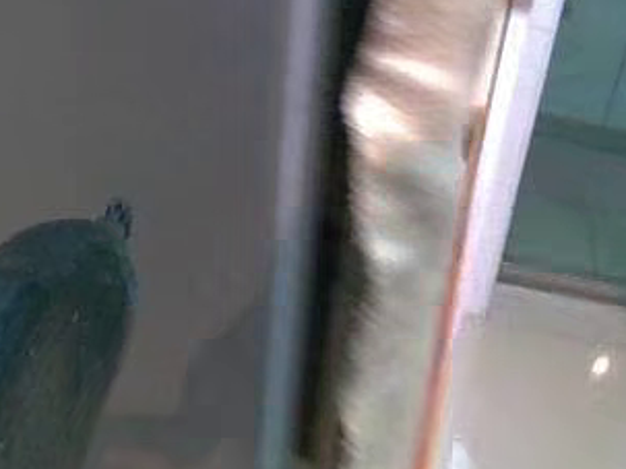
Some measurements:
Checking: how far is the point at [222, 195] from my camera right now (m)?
0.230 m
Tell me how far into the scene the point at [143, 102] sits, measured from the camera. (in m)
0.222 m
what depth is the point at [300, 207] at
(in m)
0.224 m
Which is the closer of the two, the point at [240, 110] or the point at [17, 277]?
The point at [17, 277]
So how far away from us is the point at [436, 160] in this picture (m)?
0.225 m
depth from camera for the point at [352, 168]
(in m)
0.216 m
